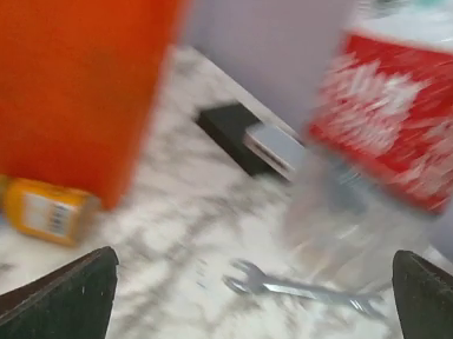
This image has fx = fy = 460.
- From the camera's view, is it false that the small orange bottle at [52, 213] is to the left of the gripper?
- No
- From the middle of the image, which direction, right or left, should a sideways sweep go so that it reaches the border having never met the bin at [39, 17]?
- Right
